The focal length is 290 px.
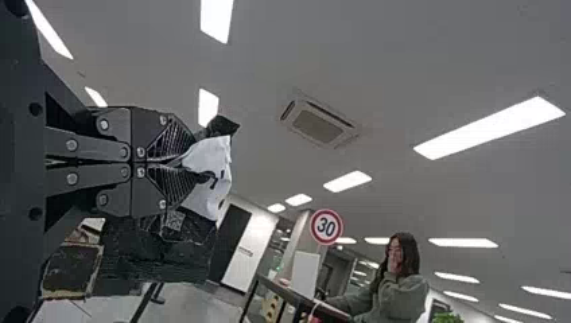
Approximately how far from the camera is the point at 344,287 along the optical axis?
7.641m
